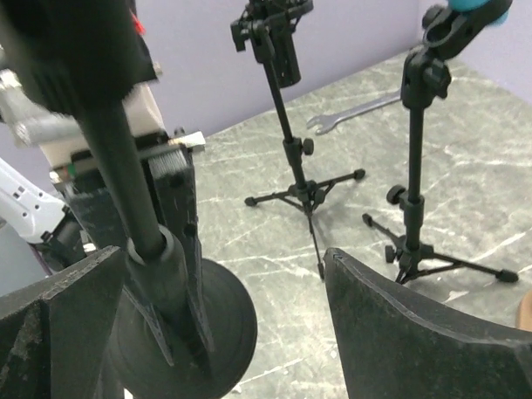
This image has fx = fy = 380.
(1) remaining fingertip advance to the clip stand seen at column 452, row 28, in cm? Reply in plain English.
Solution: Ignoring sideways offset, the clip stand seen at column 452, row 28 is ahead of the fingertips along the gripper's pointing direction by 16.5 cm.
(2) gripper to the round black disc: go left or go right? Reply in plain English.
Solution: The round black disc lies to the gripper's left.
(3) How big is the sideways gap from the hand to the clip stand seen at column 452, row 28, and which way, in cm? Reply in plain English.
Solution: I need to move sideways to line up with the clip stand seen at column 452, row 28, and the move is 14.5 cm to the right.
